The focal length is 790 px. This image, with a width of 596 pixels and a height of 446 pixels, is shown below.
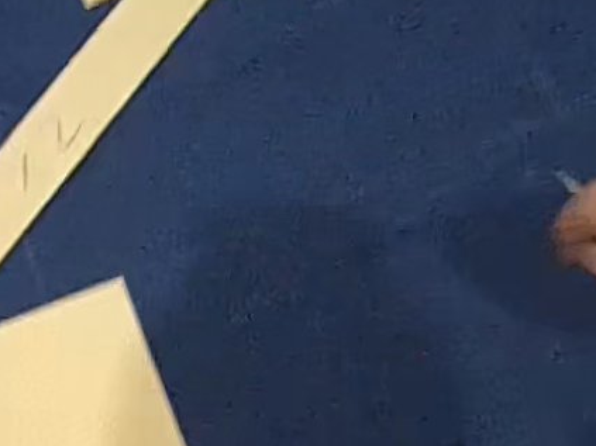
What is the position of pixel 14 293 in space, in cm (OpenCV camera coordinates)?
(-19.2, 4.7, 51.0)

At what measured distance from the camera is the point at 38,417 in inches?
19.45

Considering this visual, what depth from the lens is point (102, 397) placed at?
0.493m

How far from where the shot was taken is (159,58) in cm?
56.2

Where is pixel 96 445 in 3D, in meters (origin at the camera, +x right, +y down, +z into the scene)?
(-0.130, 0.142, 0.488)

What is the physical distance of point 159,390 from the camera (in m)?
0.495

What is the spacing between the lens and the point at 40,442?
0.491m

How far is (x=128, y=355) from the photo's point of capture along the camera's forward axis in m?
0.497

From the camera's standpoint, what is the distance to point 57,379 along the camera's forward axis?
1.633 ft

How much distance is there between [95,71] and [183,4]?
0.082 m

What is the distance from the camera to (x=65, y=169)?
531 mm

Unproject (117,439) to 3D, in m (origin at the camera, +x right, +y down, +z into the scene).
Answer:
(-0.116, 0.138, 0.488)

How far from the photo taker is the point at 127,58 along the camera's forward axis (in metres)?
0.557

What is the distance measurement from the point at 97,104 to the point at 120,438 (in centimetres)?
23.0
